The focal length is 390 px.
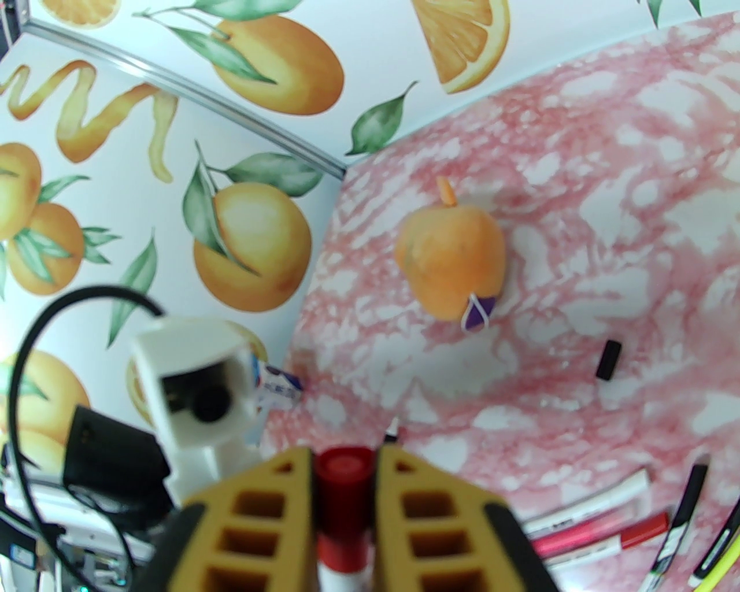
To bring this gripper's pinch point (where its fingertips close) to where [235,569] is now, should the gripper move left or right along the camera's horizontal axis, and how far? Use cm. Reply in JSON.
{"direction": "left", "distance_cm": 2.0}

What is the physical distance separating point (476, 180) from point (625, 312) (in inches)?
10.76

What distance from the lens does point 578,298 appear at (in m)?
0.29

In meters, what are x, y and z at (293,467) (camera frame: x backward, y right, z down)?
(-0.078, -0.012, 0.042)

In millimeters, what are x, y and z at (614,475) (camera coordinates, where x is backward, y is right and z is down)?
(-198, 196, 144)

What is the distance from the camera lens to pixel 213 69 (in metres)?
0.66

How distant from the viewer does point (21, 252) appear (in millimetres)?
542

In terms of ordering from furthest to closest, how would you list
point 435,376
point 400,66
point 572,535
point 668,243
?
point 400,66, point 435,376, point 668,243, point 572,535

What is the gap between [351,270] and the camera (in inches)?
25.57

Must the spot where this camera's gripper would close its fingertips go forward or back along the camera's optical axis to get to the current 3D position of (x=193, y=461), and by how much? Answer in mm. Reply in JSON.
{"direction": "forward", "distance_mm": 57}

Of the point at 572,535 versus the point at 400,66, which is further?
the point at 400,66

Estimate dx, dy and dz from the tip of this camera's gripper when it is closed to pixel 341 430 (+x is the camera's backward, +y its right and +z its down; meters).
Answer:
(-0.408, -0.010, 0.158)

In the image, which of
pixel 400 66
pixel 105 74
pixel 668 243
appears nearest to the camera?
pixel 668 243

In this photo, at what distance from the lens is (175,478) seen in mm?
144

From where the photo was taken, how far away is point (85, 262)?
2.032 feet

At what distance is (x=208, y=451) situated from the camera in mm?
143

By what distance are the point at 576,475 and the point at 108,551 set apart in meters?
0.39

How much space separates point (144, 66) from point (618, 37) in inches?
34.38

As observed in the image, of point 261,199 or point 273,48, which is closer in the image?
point 273,48

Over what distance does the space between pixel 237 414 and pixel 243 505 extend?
0.07 metres

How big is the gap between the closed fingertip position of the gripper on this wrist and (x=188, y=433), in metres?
0.07

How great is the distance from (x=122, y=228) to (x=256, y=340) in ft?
1.20

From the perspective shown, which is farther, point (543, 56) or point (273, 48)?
point (273, 48)

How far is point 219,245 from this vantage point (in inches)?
30.21

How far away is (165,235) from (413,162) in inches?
19.46

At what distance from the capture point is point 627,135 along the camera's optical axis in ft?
0.92

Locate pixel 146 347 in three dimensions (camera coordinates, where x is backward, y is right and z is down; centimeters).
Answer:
(-12.1, -7.1, 2.4)
